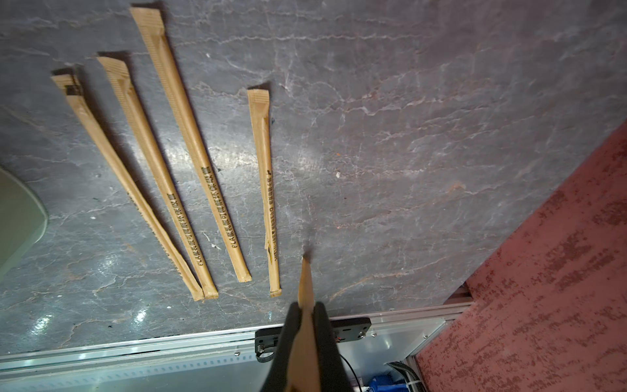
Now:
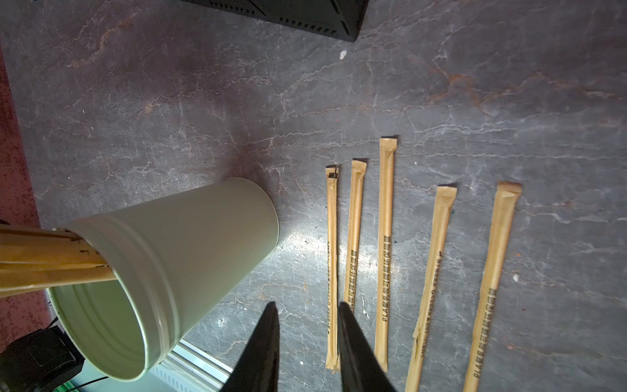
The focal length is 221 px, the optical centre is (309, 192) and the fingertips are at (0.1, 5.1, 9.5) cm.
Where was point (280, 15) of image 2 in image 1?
out of view
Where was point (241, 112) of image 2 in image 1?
out of view
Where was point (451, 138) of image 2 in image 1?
[247, 10]
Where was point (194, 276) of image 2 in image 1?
out of view
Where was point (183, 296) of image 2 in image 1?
out of view
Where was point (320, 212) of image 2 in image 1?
[92, 154]
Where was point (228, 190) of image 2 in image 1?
out of view
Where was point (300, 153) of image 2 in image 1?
out of view
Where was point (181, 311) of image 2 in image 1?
out of view
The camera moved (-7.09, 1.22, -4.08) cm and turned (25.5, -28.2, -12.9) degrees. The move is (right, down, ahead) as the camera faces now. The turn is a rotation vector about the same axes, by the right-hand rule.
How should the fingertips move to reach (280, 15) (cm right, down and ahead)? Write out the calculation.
In image 1: out of view, so can't triangulate
Depth ≈ 19.0 cm
Right of the camera ≈ -2.5 cm
Down from the camera ≈ -14.2 cm
Offset = (right, down, depth) - fingertips = (-2.5, -14.2, 19.0) - (0.1, 5.1, 9.5) = (-2.6, -19.3, 9.5) cm
Would closing now pinch that exact spot? no
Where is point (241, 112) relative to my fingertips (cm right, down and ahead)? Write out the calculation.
In image 1: out of view, so can't triangulate
Depth ≈ 25.1 cm
Right of the camera ≈ -7.8 cm
Down from the camera ≈ -8.5 cm
Offset = (right, down, depth) - fingertips = (-7.8, -8.5, 25.1) - (0.1, 5.1, 9.5) = (-7.9, -13.6, 15.6) cm
Would closing now pinch that exact spot? no
